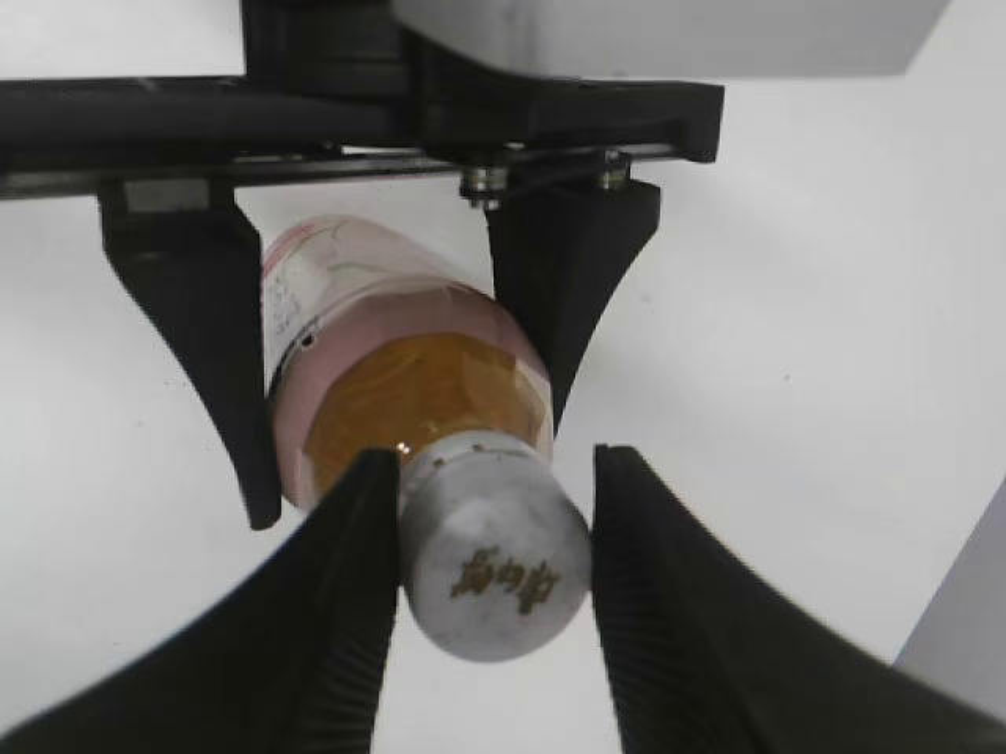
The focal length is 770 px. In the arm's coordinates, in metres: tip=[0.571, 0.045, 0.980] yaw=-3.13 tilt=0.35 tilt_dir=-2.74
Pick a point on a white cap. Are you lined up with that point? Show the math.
White cap: at (495, 572)
Going straight down, the gripper lands at: (499, 509)
Gap right in the image ≈ -0.004 m
Gap up in the image ≈ -0.004 m
Image right, in the arm's axes = (cos(yaw), sin(yaw)) = (cos(-3.13), sin(-3.13)) = (-1.000, -0.012)
Image up, in the arm's axes = (-sin(yaw), cos(yaw)) = (0.012, -1.000)
Move = gap right × image right + gap up × image up = -0.004 × (-1.000, -0.012) + (-0.004) × (0.012, -1.000) = (0.004, 0.004) m
New position = tip + move = (0.571, 0.045) + (0.004, 0.004) = (0.575, 0.049) m
Distance to move = √(0.004² + 0.004²) = 0.006 m
Lined up (within 0.02 m)? 0.006 < 0.02, so yes
